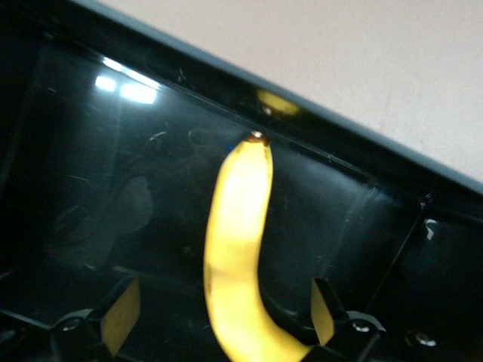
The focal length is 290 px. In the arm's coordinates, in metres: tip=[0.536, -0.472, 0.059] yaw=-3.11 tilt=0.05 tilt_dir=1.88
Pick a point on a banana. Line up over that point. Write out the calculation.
Banana: at (237, 226)
Going straight down, the gripper lands at: (227, 276)
Offset right in the picture ≈ 0.007 m
Offset up in the picture ≈ 0.032 m
Picture right, in the arm's axes = (cos(yaw), sin(yaw)) = (cos(-3.11), sin(-3.11)) = (-1.000, -0.032)
Picture up, in the arm's axes = (-sin(yaw), cos(yaw)) = (0.032, -1.000)
Move = offset right × picture right + offset up × picture up = 0.007 × (-1.000, -0.032) + 0.032 × (0.032, -1.000) = (-0.006, -0.032) m
Goal = tip + move = (0.536, -0.472) + (-0.006, -0.032) = (0.530, -0.504) m
Distance to move = √((-0.006)² + (-0.032)²) = 0.033 m
Lined up before moving (within 0.02 m)? 0.033 ≥ 0.02, so no
